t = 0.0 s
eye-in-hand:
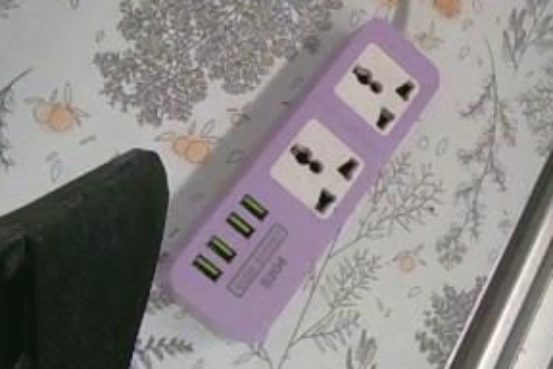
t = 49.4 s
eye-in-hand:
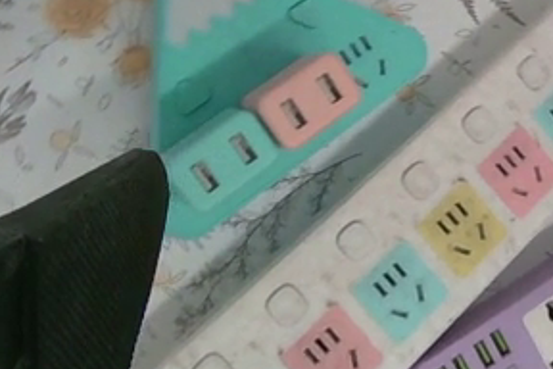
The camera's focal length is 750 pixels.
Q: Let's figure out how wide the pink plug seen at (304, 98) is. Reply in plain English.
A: I'd put it at 2.8 cm.
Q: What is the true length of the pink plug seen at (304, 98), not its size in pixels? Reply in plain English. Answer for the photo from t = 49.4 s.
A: I'd put the pink plug seen at (304, 98) at 4.1 cm.
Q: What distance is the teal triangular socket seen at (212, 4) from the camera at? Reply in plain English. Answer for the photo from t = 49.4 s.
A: Estimated at 33.5 cm.
